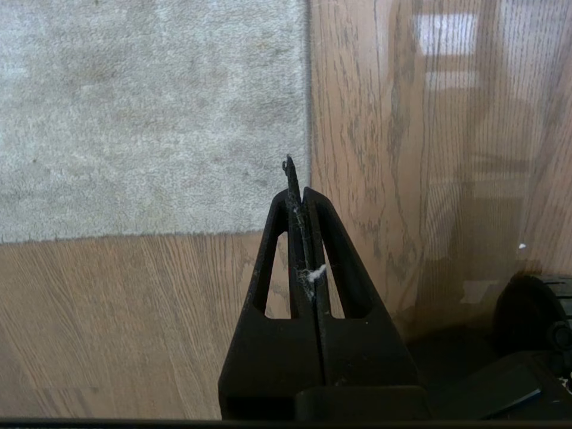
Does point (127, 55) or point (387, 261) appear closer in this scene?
point (127, 55)

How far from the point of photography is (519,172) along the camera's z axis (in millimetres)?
477

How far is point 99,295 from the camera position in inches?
21.46

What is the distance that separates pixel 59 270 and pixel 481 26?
60.8cm

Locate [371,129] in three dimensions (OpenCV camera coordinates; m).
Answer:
(0.099, -0.098, 0.454)

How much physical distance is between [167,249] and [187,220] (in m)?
0.07

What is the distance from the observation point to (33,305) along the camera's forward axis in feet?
1.82

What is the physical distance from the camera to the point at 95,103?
42.7 centimetres

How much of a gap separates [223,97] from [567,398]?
423mm

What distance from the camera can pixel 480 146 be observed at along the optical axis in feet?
1.52

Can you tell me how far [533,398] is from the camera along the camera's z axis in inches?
12.91

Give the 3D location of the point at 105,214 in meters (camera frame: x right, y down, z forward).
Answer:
(-0.233, 0.001, 0.481)

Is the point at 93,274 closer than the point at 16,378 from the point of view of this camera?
Yes

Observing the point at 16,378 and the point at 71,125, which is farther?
the point at 16,378

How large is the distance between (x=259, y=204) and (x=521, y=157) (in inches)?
12.52

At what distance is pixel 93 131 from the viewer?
439 millimetres

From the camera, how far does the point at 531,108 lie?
17.58 inches

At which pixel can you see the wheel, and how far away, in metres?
[565, 310], 0.432 metres
